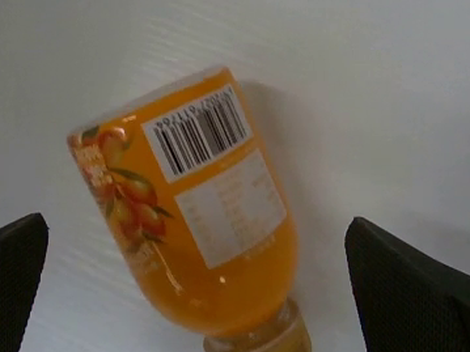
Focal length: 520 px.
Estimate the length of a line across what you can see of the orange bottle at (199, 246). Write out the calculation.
Physical span ≈ 5.5 cm
Endpoints: (136, 278), (285, 205)
Span in the image = √((285 − 136)² + (278 − 205)²) = 166 px
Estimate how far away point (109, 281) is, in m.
0.232
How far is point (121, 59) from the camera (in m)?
0.231
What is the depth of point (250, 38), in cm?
22.3
